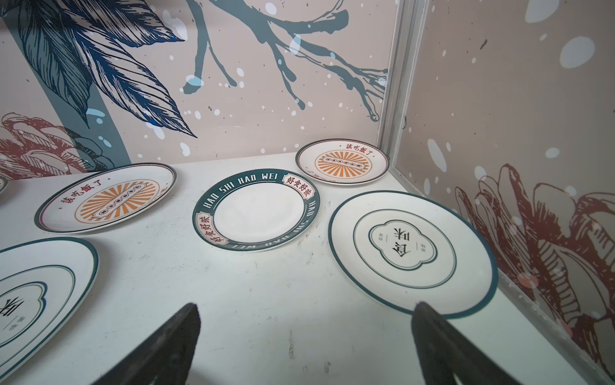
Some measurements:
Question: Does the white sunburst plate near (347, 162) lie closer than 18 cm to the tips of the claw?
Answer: no

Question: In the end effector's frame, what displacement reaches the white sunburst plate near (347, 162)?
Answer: right: 8.6 cm, down: 6.3 cm, forward: 34.8 cm

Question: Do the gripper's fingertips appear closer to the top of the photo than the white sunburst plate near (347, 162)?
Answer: no

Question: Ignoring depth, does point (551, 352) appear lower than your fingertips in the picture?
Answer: yes

